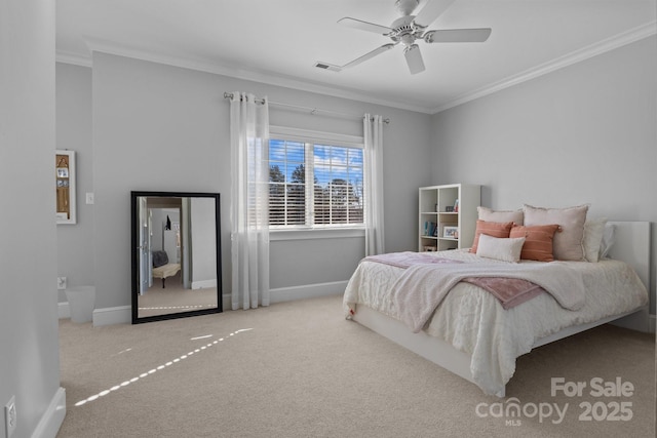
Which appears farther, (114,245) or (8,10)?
(114,245)

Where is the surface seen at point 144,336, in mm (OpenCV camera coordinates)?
(-1603, 1027, 3025)

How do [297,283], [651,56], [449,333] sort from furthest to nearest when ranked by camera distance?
[297,283] > [651,56] > [449,333]

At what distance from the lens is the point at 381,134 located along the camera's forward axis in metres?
4.78

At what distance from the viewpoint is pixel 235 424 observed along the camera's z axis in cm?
177

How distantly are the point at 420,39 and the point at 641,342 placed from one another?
310 cm

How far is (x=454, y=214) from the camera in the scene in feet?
15.8

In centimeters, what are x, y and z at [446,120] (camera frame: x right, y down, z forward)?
(174, -146, 514)

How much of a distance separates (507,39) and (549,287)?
7.65 ft

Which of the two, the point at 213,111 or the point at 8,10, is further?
the point at 213,111

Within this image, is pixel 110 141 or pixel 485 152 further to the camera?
pixel 485 152

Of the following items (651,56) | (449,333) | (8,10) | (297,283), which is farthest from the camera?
(297,283)

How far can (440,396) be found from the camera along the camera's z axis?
6.62ft

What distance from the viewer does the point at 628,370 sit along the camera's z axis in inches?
91.7

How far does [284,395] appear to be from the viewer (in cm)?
204

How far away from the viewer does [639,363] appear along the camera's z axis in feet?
8.00

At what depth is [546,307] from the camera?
224 centimetres

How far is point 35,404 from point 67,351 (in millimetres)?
1413

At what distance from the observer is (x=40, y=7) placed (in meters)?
1.65

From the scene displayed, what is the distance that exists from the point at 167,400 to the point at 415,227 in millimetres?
4021

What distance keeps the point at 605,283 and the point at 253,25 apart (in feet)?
11.8

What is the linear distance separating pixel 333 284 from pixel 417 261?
5.89ft

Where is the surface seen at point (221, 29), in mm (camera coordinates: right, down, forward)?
(-946, -1675, 3066)
